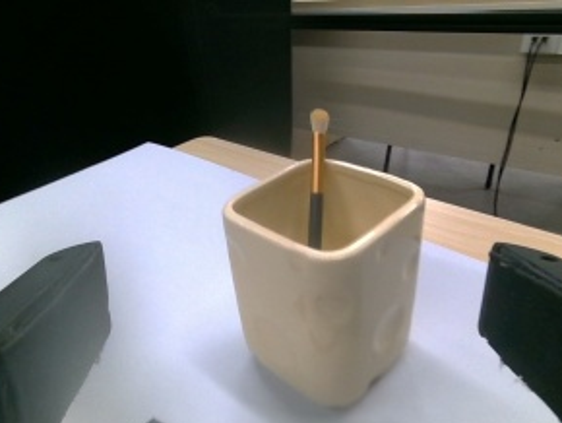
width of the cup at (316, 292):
97 millimeters
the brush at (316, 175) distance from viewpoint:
239 millimeters
